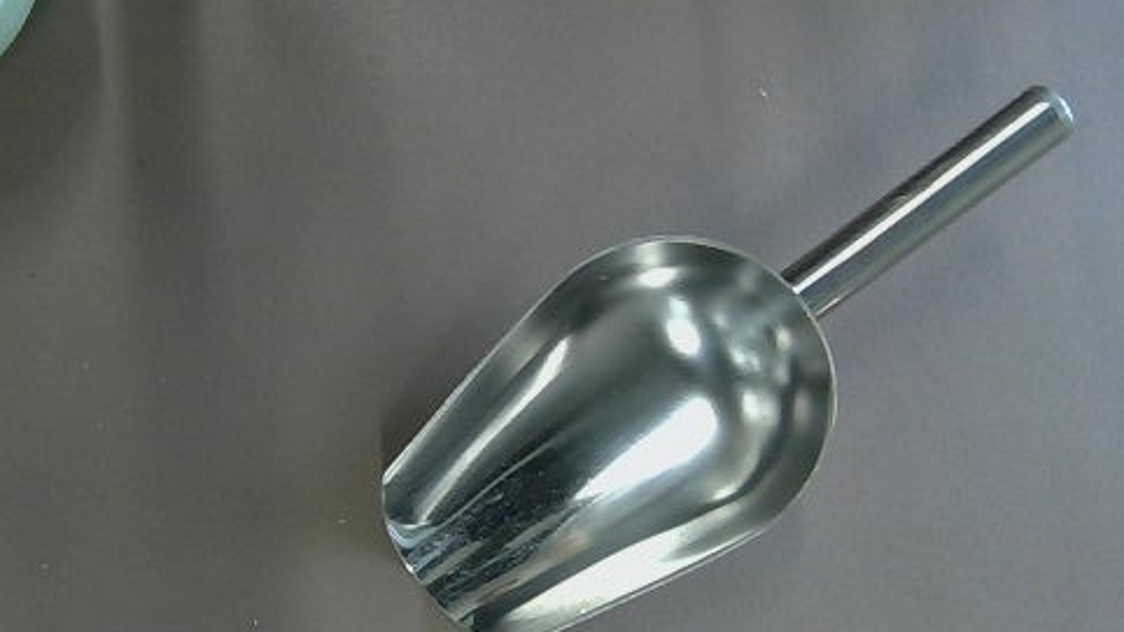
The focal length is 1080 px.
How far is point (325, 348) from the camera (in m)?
0.360
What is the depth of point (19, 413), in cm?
35.7
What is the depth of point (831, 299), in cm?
32.3
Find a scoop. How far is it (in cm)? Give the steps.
Pixel: (616, 446)
Endpoints: (649, 241), (826, 436)
Apparent size = sqrt((826 - 649)^2 + (436 - 241)^2) = 263 px
Physical size: about 7.9 cm
Distance = focal length * physical size / apparent size = 1080 * 7.9 / 263 = 32.4 cm
